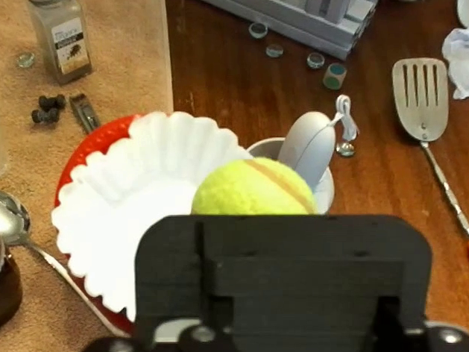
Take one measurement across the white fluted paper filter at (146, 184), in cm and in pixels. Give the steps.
Actual span: about 14.3 cm
Edges: (80, 277), (195, 117)
Apparent span = sqrt((195 - 80)^2 + (277 - 117)^2) = 197 px
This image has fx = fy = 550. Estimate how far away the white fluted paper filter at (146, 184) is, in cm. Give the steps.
Distance = focal length * actual span / apparent span = 550 * 14.3 / 197 = 39.9 cm
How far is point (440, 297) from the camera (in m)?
0.474
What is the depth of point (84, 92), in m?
0.568
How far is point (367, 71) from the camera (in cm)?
60.0
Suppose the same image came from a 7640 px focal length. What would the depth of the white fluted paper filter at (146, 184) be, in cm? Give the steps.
Distance = focal length * actual span / apparent span = 7640 * 14.3 / 197 = 554.6 cm
